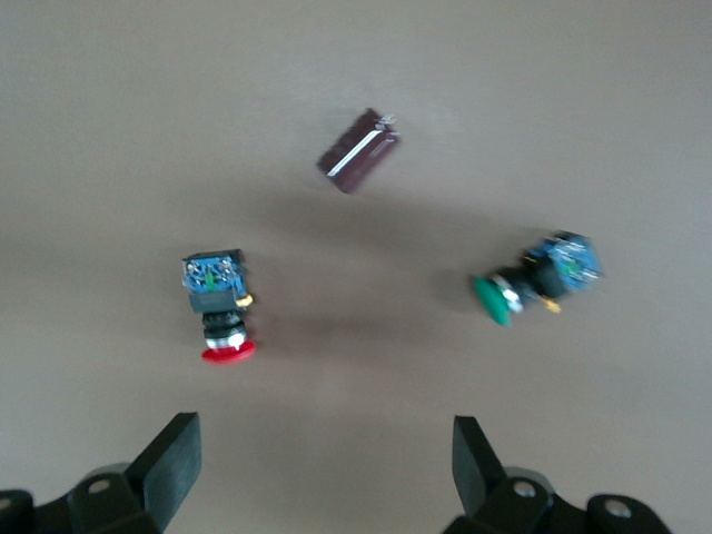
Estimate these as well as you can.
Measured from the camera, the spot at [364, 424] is 35.0 cm away.
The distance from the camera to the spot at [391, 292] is 32.1 cm.
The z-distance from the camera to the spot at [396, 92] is 28.6 cm.
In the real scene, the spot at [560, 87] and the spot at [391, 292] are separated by 18.0 cm, point to point.
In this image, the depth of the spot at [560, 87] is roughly 28.4 cm.
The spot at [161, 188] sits 30.4 cm from the camera.
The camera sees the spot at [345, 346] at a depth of 33.3 cm.
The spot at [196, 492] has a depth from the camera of 36.9 cm.
